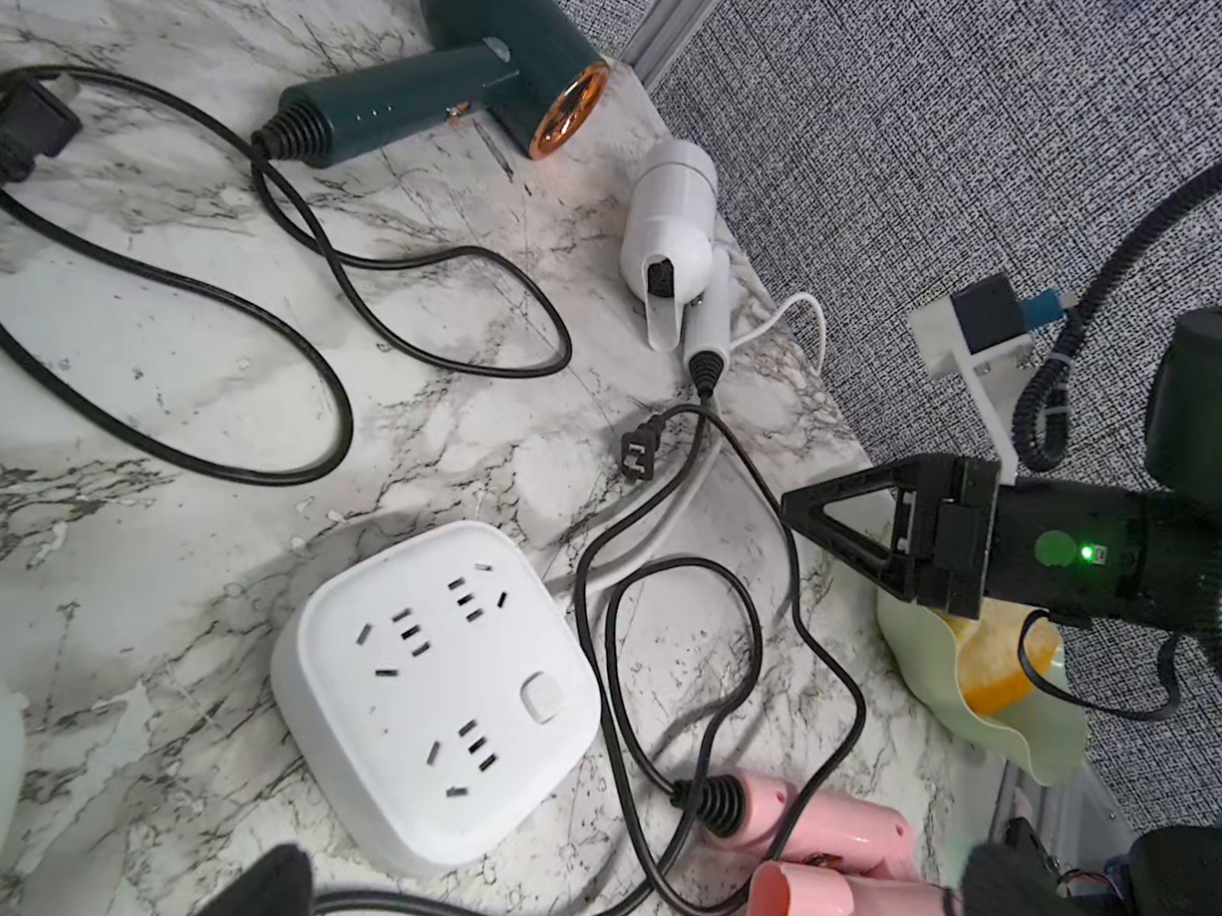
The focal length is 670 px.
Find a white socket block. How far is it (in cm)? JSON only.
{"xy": [435, 687], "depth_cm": 21.7}
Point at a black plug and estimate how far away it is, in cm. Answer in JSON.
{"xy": [29, 130], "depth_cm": 22.2}
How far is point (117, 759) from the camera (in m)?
0.179
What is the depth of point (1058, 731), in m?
0.474
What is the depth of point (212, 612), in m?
0.210
